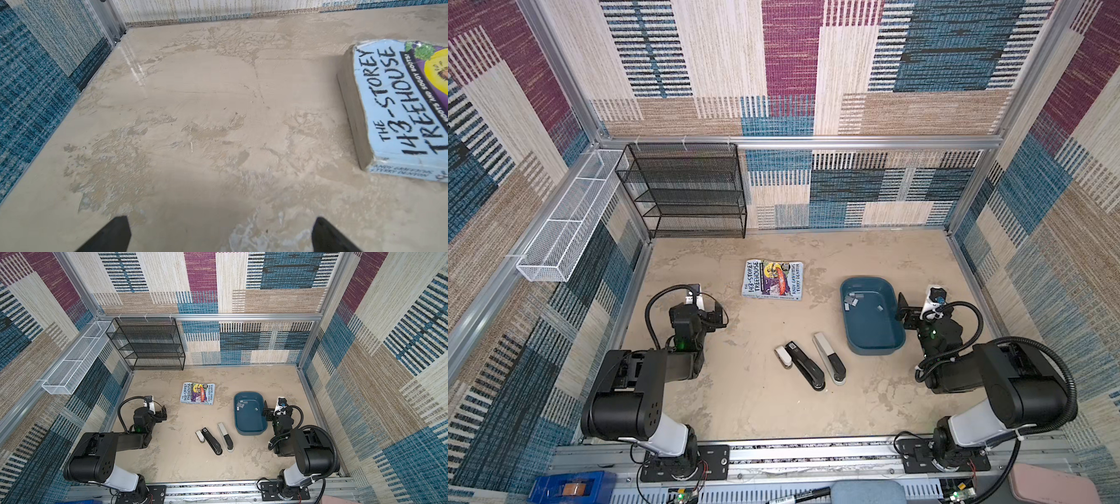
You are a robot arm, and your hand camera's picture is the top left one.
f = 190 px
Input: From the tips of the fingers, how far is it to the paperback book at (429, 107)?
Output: 20.8 cm
